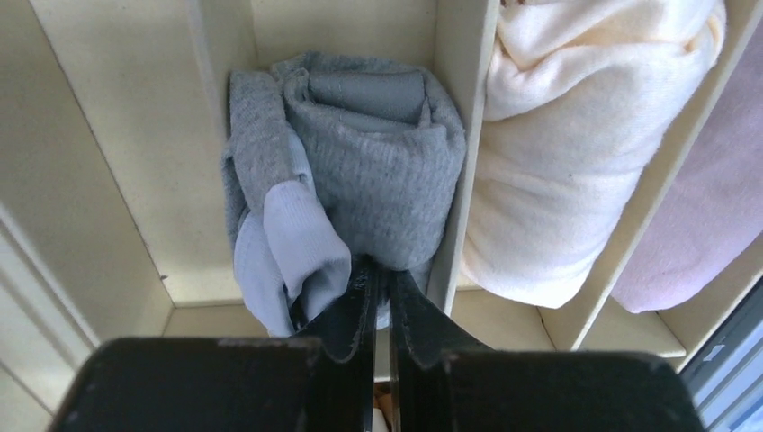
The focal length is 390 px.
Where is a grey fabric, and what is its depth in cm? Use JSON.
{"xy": [385, 173], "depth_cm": 9.2}
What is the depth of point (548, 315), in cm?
17.5
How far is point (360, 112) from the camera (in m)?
0.102
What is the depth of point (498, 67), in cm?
8.4
